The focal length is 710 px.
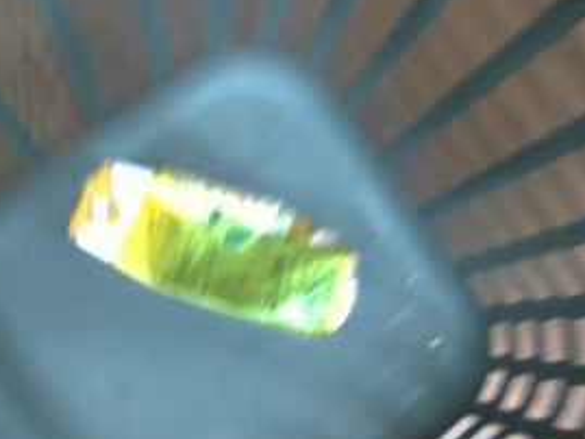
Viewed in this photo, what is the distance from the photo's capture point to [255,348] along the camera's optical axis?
372 mm

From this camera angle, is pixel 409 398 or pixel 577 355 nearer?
pixel 577 355

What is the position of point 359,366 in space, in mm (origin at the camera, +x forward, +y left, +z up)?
(378, -36, -80)

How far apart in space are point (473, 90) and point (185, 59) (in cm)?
14.4

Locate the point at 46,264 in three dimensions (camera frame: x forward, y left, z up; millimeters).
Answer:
(362, 127, -23)

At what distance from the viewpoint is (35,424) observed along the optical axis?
35.0 cm

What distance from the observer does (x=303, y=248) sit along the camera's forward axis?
15.07 inches

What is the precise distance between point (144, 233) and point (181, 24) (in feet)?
0.368

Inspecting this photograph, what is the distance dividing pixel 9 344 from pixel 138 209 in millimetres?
95

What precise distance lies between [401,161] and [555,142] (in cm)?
10.8

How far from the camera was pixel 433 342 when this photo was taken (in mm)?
384

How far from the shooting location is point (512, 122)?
0.886ft

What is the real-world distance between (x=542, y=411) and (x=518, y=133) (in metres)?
0.120

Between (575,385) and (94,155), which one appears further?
(94,155)

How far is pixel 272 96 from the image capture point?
1.285ft

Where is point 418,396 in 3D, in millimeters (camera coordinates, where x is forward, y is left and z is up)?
(378, -68, -96)

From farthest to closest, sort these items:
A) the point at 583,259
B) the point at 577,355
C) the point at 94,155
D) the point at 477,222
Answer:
1. the point at 94,155
2. the point at 477,222
3. the point at 577,355
4. the point at 583,259

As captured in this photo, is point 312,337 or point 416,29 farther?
point 312,337

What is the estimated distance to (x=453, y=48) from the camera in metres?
0.274

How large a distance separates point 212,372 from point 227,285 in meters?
0.046

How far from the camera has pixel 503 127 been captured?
27.5cm

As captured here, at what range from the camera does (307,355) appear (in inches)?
14.78

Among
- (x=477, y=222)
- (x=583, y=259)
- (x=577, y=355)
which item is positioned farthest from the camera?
(x=477, y=222)
